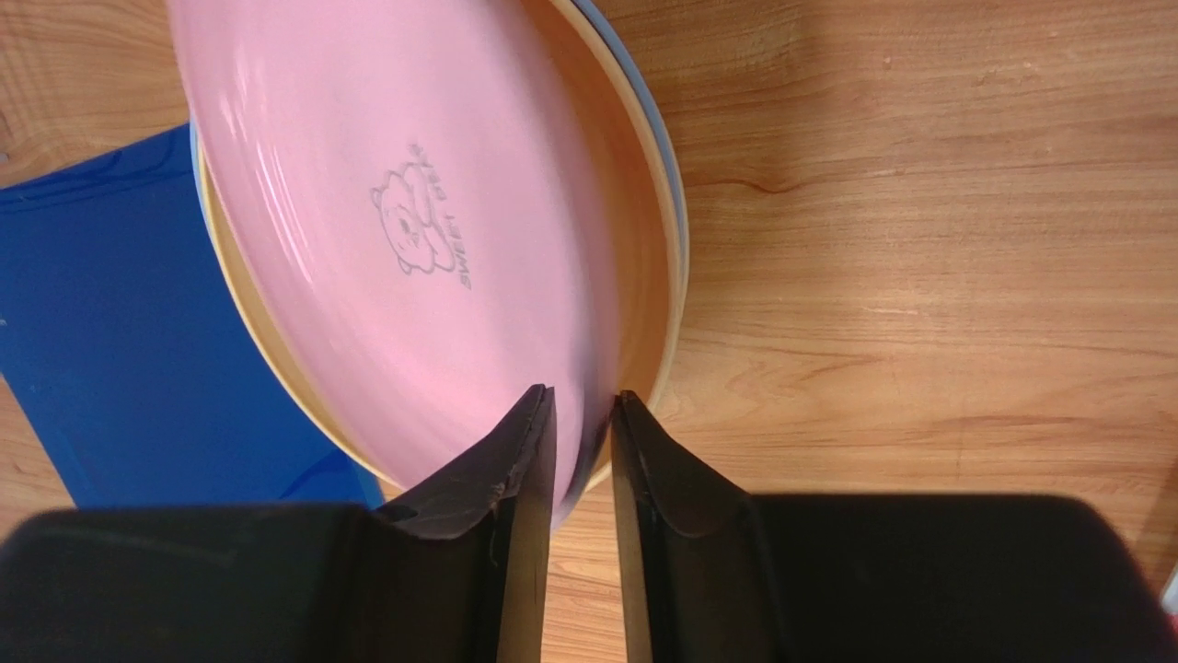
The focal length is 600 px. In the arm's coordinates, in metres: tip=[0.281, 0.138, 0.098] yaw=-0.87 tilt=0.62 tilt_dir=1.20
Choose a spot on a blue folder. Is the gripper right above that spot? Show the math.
Blue folder: at (166, 415)
Spot straight below the gripper: (654, 303)
Offset right in the picture ≈ -0.285 m
Offset up in the picture ≈ -0.094 m
Picture right, in the arm's axes = (cos(yaw), sin(yaw)) = (cos(-0.87), sin(-0.87)) = (0.645, -0.764)
Picture up, in the arm's axes = (-sin(yaw), cos(yaw)) = (0.764, 0.645)
Move = offset right × picture right + offset up × picture up = -0.285 × (0.645, -0.764) + (-0.094) × (0.764, 0.645) = (-0.256, 0.157) m
New position = tip + move = (0.281, 0.138) + (-0.256, 0.157) = (0.025, 0.295) m
Distance to move = √((-0.256)² + 0.157²) = 0.300 m
Lined up (within 0.02 m)? 0.300 ≥ 0.02, so no
